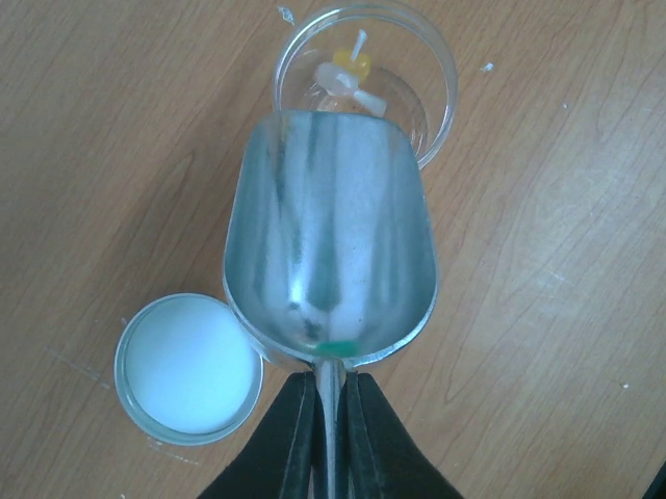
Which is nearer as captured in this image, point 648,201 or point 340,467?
point 340,467

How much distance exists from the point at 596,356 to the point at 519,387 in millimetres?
48

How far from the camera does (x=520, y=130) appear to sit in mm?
235

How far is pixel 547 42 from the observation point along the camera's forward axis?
235 mm

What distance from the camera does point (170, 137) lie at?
24.1 cm

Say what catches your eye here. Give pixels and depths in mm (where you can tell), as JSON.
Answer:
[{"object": "metal scoop", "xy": [331, 239], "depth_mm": 138}, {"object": "bench", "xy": [541, 312], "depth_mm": 233}, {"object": "clear round jar", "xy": [429, 73]}]

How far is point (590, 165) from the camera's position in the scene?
23.3 cm

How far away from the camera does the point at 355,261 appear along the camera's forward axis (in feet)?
0.443

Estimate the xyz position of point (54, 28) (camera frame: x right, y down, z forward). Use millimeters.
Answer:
(-166, -136, 244)

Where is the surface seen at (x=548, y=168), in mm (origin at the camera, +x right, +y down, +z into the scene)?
(127, -48, 234)

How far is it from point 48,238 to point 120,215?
0.153ft

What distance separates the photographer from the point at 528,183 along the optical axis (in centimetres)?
23.4

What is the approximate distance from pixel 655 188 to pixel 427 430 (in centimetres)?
19.2

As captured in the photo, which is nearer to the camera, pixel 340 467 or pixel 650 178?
pixel 340 467

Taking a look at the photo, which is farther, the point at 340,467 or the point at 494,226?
the point at 494,226

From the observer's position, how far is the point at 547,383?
232 mm

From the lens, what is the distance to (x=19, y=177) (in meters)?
0.244

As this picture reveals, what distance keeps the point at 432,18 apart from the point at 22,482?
1.210ft
